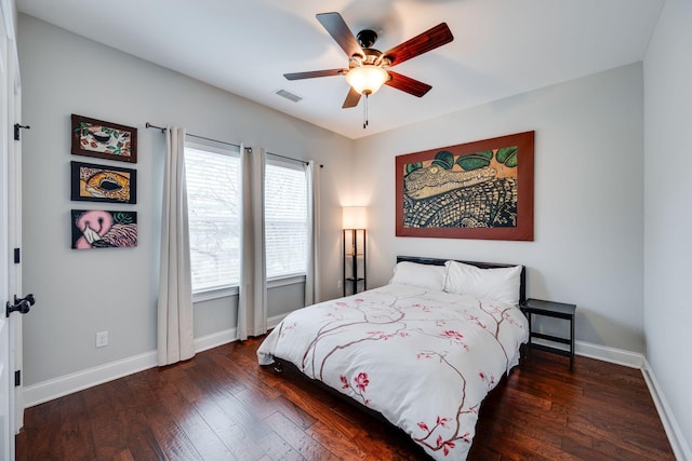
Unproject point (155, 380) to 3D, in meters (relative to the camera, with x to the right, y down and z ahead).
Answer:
(-1.56, 1.23, 2.41)

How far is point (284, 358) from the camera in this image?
2369mm

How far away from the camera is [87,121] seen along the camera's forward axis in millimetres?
2289

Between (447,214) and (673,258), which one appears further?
(447,214)

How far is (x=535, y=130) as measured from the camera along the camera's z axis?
3107 mm

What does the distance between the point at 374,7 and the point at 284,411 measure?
278 cm

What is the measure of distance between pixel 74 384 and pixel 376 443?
2.31 metres

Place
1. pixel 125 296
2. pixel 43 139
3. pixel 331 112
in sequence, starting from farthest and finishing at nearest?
pixel 331 112, pixel 125 296, pixel 43 139

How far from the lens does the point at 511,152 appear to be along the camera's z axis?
3215 millimetres

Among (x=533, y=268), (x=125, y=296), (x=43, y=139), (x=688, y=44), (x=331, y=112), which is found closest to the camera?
(x=688, y=44)

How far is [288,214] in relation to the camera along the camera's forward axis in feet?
12.5

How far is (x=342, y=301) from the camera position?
2857mm

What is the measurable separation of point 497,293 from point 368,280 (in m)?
1.99

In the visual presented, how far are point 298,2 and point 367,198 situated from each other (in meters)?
2.88

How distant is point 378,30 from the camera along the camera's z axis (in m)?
2.16

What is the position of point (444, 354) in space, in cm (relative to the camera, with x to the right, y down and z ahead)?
(59, 74, 176)

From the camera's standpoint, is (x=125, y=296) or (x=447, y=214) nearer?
(x=125, y=296)

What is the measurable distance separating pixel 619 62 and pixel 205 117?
3844 millimetres

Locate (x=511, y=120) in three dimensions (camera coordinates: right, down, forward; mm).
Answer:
(1827, -1214, 3246)

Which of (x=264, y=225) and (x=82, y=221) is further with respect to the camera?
(x=264, y=225)

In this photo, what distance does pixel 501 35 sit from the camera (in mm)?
2213

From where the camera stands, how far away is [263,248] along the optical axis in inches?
133

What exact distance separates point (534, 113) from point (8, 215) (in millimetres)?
4131
